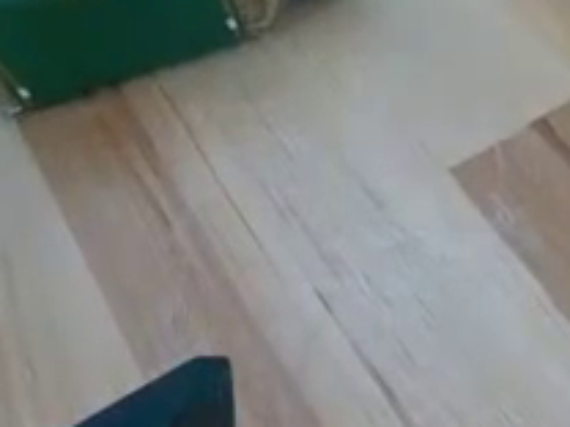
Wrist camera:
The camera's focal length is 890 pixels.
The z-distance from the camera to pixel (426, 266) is 8.2 inches.
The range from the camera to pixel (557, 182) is 8.3 inches.
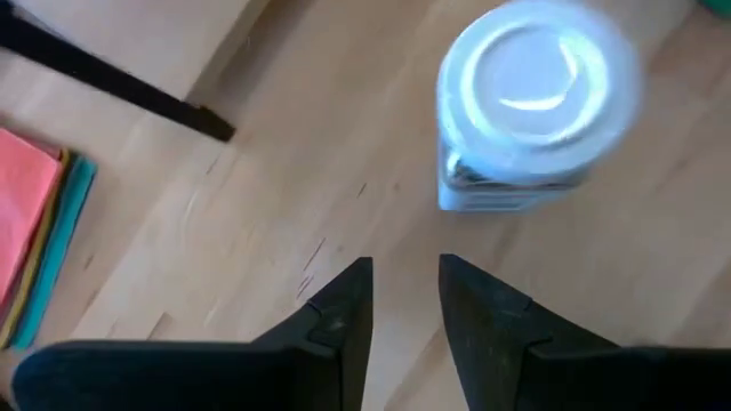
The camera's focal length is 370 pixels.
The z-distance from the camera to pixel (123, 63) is 7.2 inches.
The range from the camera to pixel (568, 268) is 7.1 inches.
